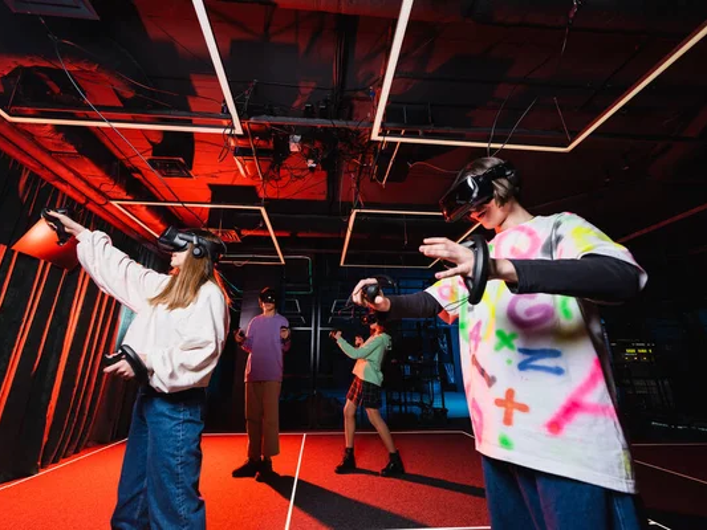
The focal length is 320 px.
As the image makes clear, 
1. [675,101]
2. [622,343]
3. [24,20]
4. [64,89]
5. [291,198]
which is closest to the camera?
[24,20]

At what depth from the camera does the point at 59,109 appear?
95.5 inches

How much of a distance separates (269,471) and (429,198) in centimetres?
444

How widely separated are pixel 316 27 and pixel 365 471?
4.26 m

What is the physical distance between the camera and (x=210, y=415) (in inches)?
258

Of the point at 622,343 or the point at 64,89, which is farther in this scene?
the point at 622,343

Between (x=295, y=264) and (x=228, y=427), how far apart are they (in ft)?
10.9

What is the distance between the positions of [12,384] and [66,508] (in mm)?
1578

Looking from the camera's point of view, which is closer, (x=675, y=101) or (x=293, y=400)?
(x=675, y=101)

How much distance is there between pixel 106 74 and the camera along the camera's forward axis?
2446 mm

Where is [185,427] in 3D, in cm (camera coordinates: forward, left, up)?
(138, 75, -72)

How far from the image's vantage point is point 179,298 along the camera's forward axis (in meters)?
1.51

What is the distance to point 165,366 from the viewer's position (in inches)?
51.4

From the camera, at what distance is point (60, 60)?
7.36 feet

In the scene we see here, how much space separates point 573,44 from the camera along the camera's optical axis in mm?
2802

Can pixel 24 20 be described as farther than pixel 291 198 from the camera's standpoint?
No

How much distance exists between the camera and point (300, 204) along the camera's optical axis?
5.52 metres

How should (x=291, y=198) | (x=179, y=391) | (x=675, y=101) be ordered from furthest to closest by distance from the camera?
(x=291, y=198), (x=675, y=101), (x=179, y=391)

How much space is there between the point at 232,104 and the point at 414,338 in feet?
21.0

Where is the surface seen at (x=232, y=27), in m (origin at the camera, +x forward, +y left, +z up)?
(2.63, 1.02, 2.00)

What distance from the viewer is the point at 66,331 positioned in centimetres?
378

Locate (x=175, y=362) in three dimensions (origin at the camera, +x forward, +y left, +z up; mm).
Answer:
(1325, 762, -416)

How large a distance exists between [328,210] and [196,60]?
306 centimetres
